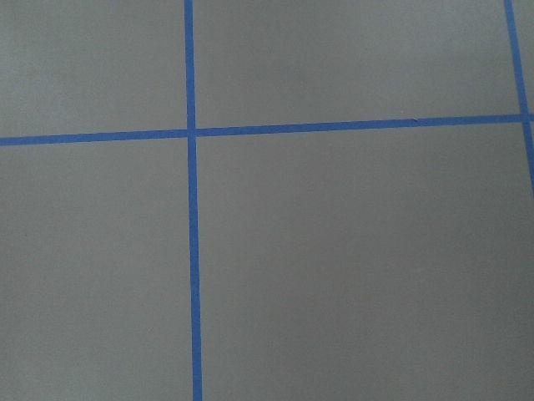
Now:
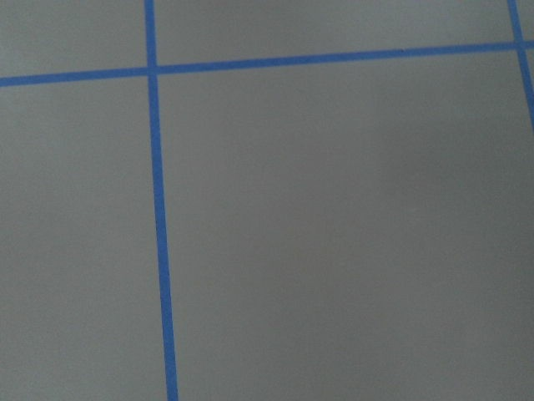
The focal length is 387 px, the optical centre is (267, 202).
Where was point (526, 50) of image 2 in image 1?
[531, 122]
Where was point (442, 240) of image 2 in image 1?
[444, 295]
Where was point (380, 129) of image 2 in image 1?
[391, 192]
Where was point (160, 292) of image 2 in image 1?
[191, 330]
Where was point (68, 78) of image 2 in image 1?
[118, 137]
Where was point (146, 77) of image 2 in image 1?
[186, 138]
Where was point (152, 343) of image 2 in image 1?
[182, 375]
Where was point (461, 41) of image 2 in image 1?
[470, 113]
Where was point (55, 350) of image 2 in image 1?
[98, 376]
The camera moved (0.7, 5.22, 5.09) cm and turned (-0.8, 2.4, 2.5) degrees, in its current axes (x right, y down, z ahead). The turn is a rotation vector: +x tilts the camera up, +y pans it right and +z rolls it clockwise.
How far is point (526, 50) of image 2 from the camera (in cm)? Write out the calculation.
Same point in image 1: (531, 122)
Lens distortion: small
Corrected for the turn = (531, 122) rotated by (0.8, -2.4, -2.5) degrees = (505, 108)
Disparity in y = 108 - 50 = 58 px
Pixels from centre = 108 - 202 = -94 px
Depth = (focal length · move down - pixels from centre · move ahead) / disparity = (387 · 5.22 - (-94) · 5.09) / 58 = (2020.14 - (-478.46)) / 58 = 2498.6 / 58 = 43.1 cm
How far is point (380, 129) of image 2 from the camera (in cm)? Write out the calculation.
Same point in image 1: (391, 192)
Lens distortion: small
Corrected for the turn = (391, 192) rotated by (0.8, -2.4, -2.5) degrees = (373, 182)
Disparity in y = 182 - 129 = 53 px
Pixels from centre = 182 - 202 = -20 px
Depth = (focal length · move down - pixels from centre · move ahead) / disparity = (387 · 5.22 - (-20) · 5.09) / 53 = (2020.14 - (-101.8)) / 53 = 2121.94 / 53 = 40.0 cm
